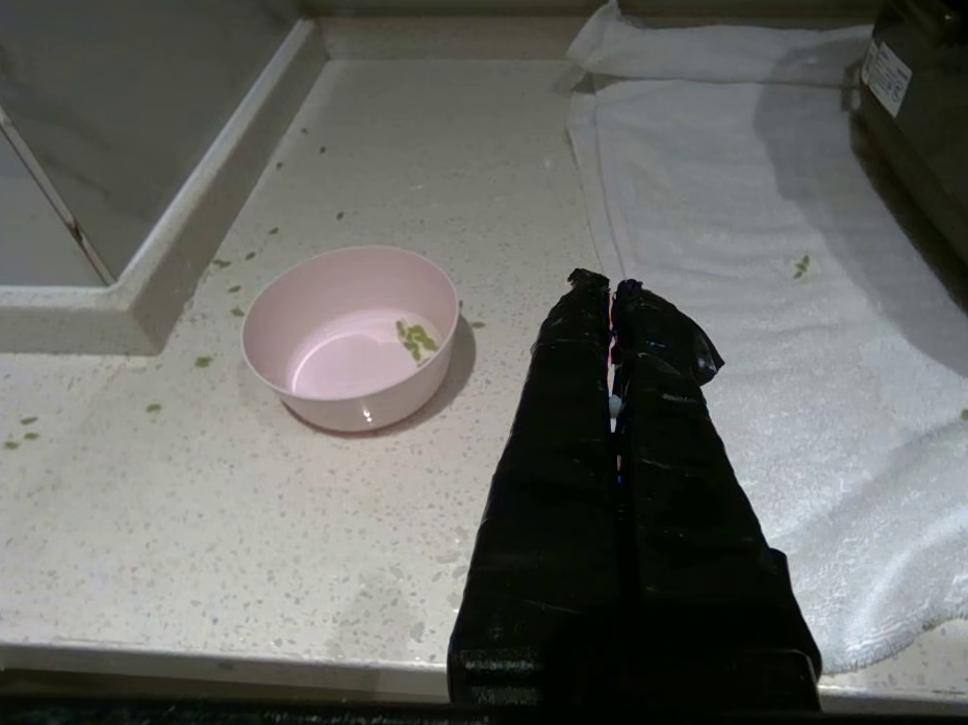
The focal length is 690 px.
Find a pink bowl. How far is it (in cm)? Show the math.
Pixel: (341, 317)
Edges: (286, 404), (429, 261)
Apparent size = √((429 − 286)² + (404 − 261)²) = 202 px
Actual size ≈ 11.6 cm
Distance from the camera = focal length × actual size / apparent size = 690 × 11.6 / 202 = 39.6 cm
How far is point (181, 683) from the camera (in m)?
0.31
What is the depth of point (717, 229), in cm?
48.1
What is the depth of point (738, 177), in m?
0.52
